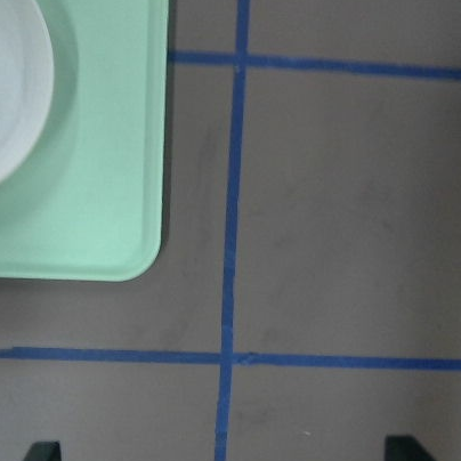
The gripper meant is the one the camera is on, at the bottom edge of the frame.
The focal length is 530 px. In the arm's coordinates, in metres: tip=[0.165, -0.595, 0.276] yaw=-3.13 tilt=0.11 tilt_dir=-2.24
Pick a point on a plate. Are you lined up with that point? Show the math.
Plate: pixel (1, 55)
Spot straight below the gripper: (175, 325)
Gap right in the picture ≈ -0.128 m
Gap up in the picture ≈ 0.211 m
Picture right, in the arm's axes = (cos(yaw), sin(yaw)) = (cos(-3.13), sin(-3.13)) = (-1.000, -0.012)
Picture up, in the arm's axes = (-sin(yaw), cos(yaw)) = (0.012, -1.000)
Move = gap right × picture right + gap up × picture up = -0.128 × (-1.000, -0.012) + 0.211 × (0.012, -1.000) = (0.131, -0.209) m
Target = tip + move = (0.165, -0.595) + (0.131, -0.209) = (0.296, -0.804) m
Length of the move = √(0.131² + (-0.209)²) = 0.247 m
Lined up (within 0.02 m)? 0.247 ≥ 0.02, so no
